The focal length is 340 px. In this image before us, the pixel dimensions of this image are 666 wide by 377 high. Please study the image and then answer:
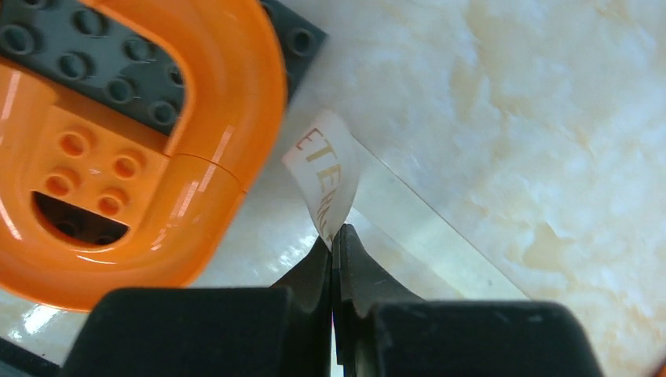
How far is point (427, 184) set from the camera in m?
0.167

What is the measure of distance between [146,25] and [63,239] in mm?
84

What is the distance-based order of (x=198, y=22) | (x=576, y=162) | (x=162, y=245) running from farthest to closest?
1. (x=576, y=162)
2. (x=162, y=245)
3. (x=198, y=22)

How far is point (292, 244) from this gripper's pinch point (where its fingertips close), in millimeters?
32

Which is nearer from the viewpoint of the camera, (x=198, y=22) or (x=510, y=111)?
(x=198, y=22)

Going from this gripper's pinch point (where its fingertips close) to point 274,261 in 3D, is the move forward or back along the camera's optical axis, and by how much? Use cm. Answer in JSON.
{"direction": "forward", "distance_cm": 2.3}

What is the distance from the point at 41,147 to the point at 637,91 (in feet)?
0.819

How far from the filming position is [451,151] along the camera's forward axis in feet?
0.533

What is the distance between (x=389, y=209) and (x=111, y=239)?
121mm

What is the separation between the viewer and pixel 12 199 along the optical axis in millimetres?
113

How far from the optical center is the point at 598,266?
0.680 feet

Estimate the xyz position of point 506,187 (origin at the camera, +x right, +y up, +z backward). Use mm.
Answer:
(87, 1, -175)

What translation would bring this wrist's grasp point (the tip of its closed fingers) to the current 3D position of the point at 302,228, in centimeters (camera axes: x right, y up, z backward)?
(-1.8, 0.0, -1.8)

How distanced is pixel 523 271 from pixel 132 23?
0.221 metres

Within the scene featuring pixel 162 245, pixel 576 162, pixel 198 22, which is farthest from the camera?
pixel 576 162

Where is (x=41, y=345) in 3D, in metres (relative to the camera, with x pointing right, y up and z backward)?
(-0.153, -0.081, -0.173)

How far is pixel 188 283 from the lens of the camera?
137mm

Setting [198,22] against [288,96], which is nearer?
[198,22]

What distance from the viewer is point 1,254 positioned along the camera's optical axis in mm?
120

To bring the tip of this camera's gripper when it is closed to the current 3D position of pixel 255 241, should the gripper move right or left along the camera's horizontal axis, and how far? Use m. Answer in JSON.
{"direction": "left", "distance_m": 0.041}

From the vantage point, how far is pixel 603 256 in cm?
20.5

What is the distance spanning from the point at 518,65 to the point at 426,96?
0.143 feet

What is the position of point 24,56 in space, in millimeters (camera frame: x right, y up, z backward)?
(-104, 44, -111)

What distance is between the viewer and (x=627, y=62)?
157mm

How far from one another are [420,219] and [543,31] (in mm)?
101

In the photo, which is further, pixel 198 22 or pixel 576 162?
pixel 576 162

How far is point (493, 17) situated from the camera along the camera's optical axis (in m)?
0.140
